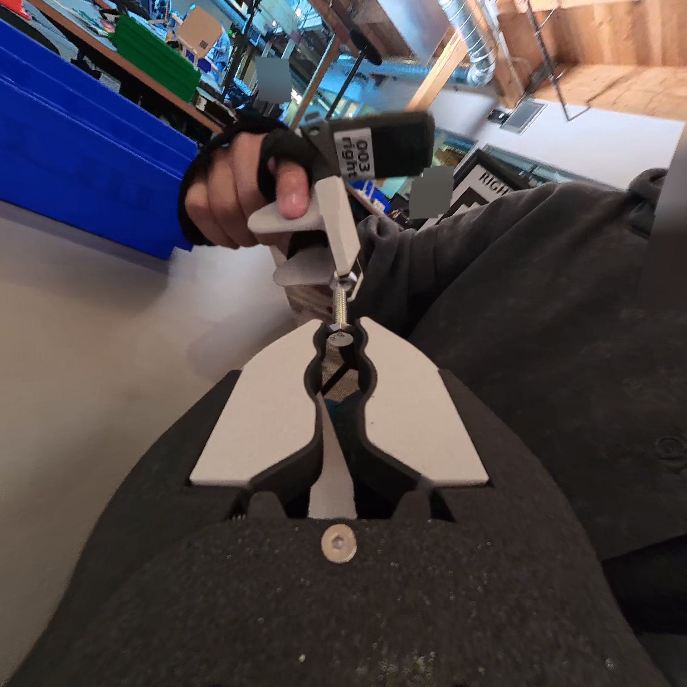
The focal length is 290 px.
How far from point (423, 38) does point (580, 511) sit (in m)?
4.997

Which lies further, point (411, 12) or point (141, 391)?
point (411, 12)

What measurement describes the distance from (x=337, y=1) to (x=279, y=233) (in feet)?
22.794

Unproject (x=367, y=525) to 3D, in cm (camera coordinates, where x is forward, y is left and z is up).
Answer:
(5.1, -0.4, -3.2)

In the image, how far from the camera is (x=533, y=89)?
379.1cm

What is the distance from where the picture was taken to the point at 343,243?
148mm

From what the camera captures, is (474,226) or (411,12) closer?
(474,226)

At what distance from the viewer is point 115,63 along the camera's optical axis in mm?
1101

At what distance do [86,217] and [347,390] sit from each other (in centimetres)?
144.0

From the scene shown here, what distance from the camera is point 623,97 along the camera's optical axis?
117.97 inches

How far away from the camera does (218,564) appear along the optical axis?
4.6 centimetres

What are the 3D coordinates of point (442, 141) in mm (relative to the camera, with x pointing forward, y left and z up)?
(4798, -1641, 3356)

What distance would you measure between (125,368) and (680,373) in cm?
46.4

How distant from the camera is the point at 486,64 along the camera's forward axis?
325.1 cm

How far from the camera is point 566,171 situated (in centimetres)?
331.2

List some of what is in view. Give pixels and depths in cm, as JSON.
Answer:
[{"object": "pale grey worktop", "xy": [93, 353], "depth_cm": 21.8}, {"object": "blue plastic bin", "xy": [85, 178], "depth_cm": 27.3}, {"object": "small silver hex nut", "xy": [346, 285], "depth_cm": 15.3}, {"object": "silver threaded steel bolt", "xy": [340, 308], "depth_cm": 14.2}]

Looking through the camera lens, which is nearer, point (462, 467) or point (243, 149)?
point (462, 467)

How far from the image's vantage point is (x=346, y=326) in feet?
0.454
